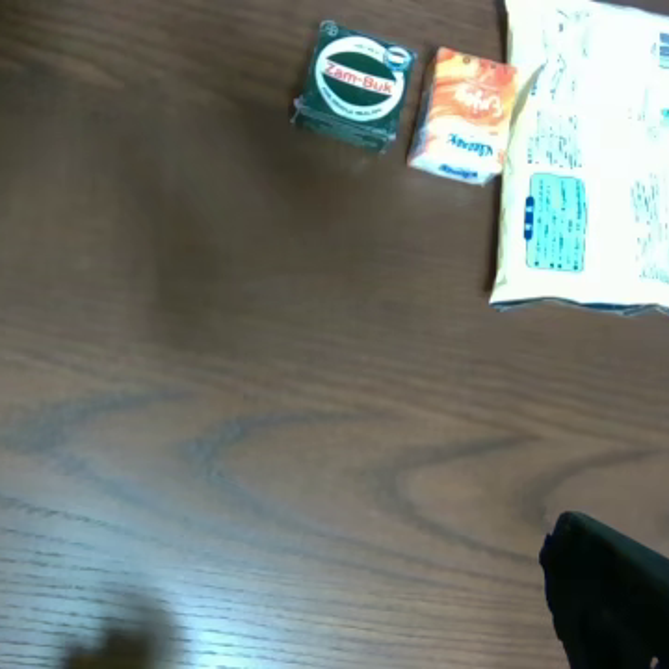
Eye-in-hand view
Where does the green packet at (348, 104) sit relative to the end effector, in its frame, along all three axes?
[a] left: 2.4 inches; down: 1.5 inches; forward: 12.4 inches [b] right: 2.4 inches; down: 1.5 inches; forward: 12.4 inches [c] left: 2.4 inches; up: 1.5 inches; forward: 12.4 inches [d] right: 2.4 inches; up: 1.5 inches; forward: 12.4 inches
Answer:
d
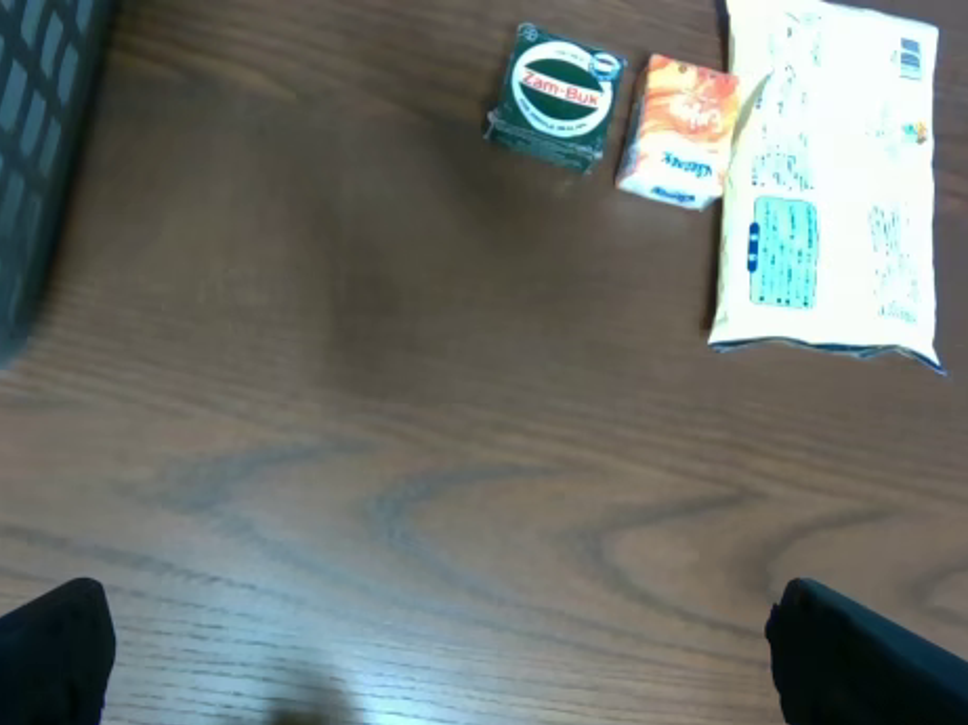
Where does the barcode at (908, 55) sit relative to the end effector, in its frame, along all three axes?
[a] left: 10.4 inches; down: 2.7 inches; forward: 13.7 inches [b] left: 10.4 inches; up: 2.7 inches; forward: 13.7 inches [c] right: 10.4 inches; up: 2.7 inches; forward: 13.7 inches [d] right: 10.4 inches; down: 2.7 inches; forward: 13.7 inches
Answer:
c
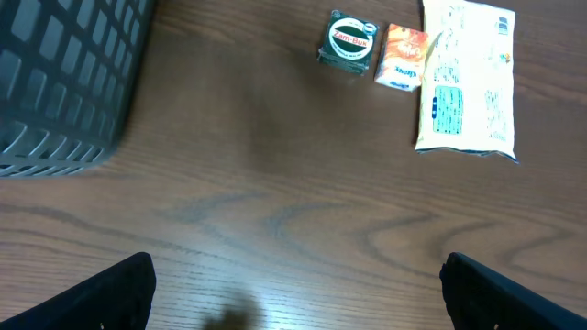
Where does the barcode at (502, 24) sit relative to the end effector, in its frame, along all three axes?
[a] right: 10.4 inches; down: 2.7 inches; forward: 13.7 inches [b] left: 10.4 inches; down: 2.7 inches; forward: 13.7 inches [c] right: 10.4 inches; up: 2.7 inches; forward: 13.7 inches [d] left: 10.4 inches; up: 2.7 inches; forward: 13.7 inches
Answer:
c
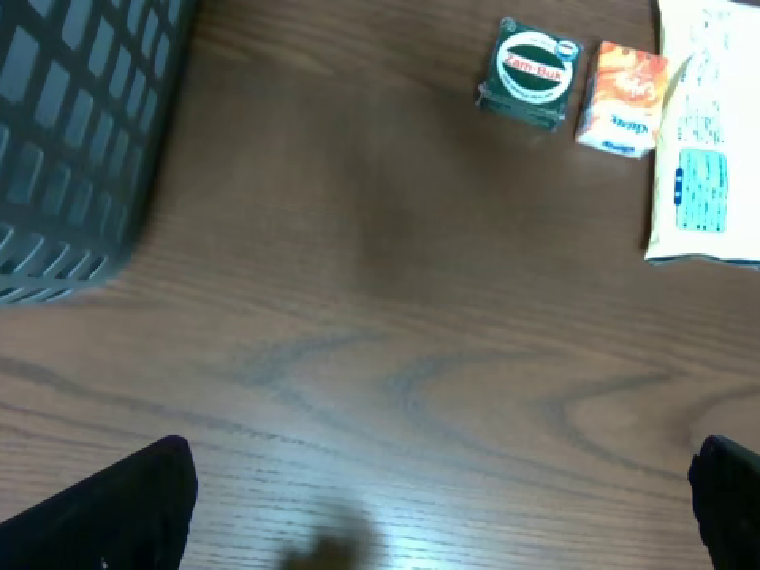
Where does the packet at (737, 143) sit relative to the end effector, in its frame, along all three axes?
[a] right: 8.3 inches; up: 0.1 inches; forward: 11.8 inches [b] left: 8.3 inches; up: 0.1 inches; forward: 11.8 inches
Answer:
a
